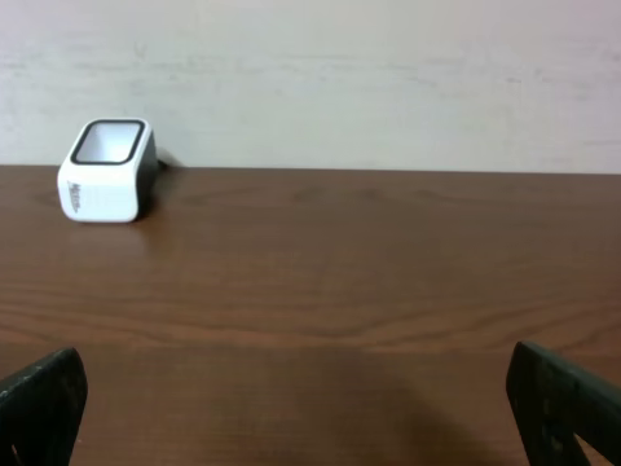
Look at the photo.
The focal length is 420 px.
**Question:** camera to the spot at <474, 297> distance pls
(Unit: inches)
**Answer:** 14.7 in

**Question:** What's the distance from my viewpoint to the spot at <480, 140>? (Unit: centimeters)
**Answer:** 58.6 cm

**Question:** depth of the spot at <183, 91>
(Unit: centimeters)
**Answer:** 54.5 cm

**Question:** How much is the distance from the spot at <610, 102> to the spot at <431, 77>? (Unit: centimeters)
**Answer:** 23.8 cm

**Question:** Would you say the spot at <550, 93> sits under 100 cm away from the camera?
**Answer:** yes

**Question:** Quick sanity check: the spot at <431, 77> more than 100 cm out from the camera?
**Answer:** no

